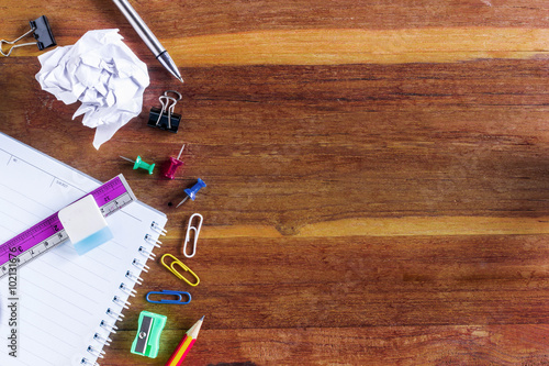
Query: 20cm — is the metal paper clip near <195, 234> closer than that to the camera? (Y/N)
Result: N.
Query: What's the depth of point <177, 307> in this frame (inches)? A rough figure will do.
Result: 11in.
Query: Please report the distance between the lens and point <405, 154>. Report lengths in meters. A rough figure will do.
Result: 0.28m.
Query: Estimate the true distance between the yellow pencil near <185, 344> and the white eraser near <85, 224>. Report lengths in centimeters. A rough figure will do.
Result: 10cm.
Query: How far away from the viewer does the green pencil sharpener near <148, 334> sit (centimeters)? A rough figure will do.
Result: 27cm.
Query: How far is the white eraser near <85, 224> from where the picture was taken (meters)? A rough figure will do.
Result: 0.26m.
